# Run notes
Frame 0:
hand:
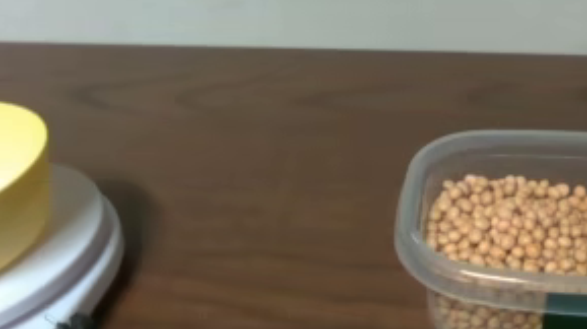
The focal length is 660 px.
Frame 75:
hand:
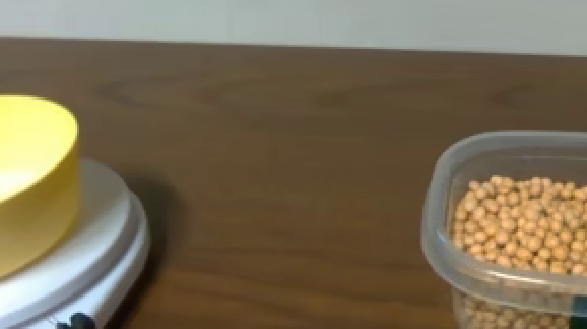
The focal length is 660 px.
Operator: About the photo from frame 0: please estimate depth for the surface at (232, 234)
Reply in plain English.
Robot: The surface at (232, 234) sits 41.4 cm from the camera.
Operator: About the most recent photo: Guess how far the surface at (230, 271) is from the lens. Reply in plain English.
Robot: The distance from the camera to the surface at (230, 271) is 38.7 cm.
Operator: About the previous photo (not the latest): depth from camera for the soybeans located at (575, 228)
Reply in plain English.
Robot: From where the picture was taken, the soybeans located at (575, 228) is about 28.3 cm away.
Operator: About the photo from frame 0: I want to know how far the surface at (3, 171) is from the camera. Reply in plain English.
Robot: The surface at (3, 171) appears at a camera distance of 38.3 cm.
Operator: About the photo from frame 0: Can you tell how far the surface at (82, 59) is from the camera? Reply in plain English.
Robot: From the lens, the surface at (82, 59) is about 68.3 cm away.
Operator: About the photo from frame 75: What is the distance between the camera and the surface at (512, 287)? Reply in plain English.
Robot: The distance from the camera to the surface at (512, 287) is 24.5 cm.
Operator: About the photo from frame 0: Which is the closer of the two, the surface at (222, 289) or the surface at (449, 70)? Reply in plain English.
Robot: In the depth comparison of the surface at (222, 289) and the surface at (449, 70), the closer one is the surface at (222, 289).
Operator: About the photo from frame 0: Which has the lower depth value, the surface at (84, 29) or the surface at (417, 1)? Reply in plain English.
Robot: Measured from the camera, the closer of the surface at (84, 29) and the surface at (417, 1) is the surface at (417, 1).
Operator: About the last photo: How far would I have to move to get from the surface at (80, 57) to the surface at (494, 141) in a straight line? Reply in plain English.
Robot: The Euclidean distance from the surface at (80, 57) to the surface at (494, 141) measures 48.1 cm.
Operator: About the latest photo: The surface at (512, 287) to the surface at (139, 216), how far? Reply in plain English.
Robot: The surface at (512, 287) and the surface at (139, 216) are 23.0 cm apart.
